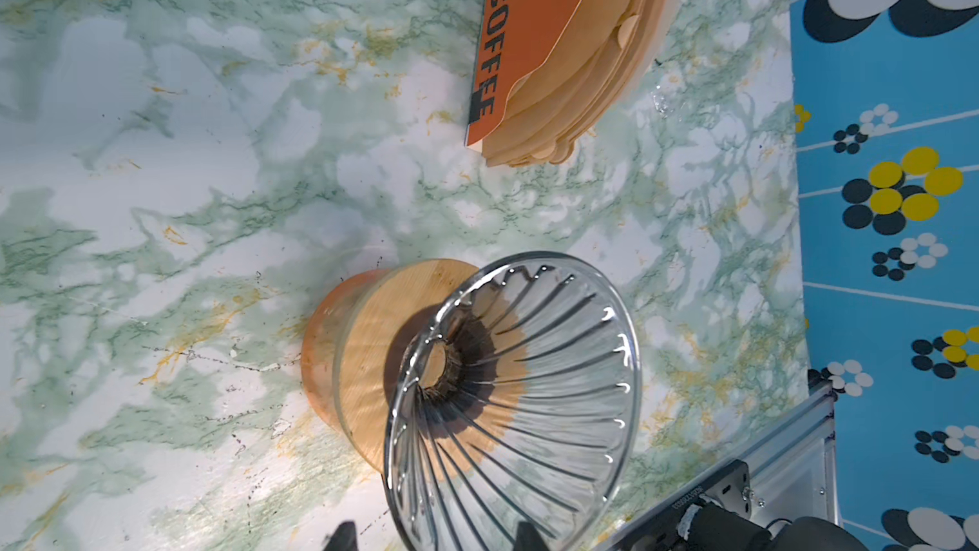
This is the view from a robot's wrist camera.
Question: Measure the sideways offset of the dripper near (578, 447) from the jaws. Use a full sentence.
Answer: The lateral move that lines the hand up with the dripper near (578, 447) is 6.2 centimetres right.

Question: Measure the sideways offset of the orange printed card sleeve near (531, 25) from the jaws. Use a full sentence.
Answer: Lining my fingers up with the orange printed card sleeve near (531, 25) takes a sideways move of 6.3 centimetres right.

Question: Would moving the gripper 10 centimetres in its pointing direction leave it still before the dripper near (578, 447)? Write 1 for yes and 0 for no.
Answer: 0

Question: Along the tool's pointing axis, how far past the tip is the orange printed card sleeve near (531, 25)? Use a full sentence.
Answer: The forward distance from the fingertips along the gripper's axis to the orange printed card sleeve near (531, 25) is 24.2 centimetres.

